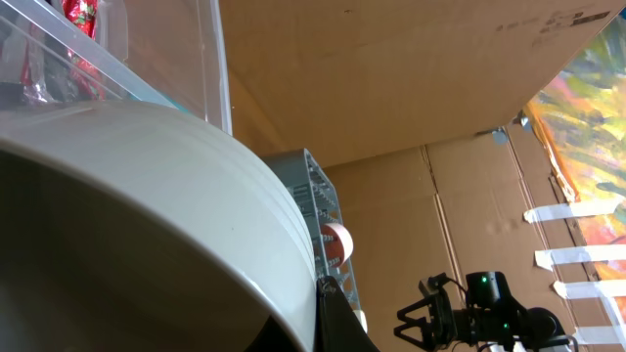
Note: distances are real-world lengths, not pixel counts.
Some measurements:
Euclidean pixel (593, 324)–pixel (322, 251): 966 millimeters
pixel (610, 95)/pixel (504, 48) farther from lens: pixel (610, 95)
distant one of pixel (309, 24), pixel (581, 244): pixel (581, 244)
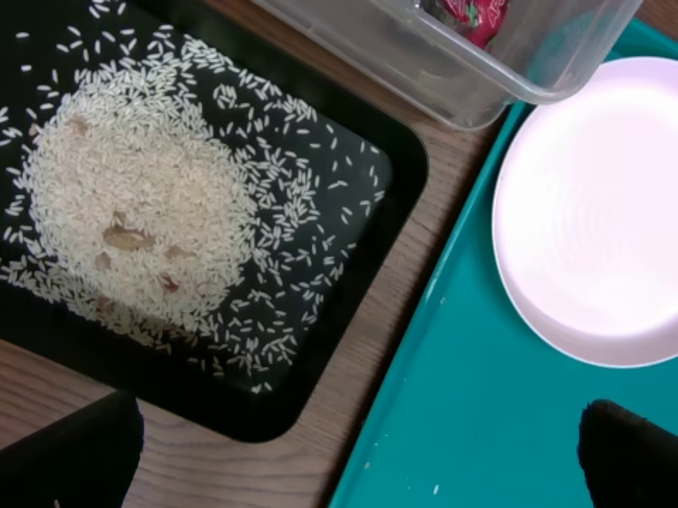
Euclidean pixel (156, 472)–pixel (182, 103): 220 millimeters
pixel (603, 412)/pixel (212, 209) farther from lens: pixel (212, 209)
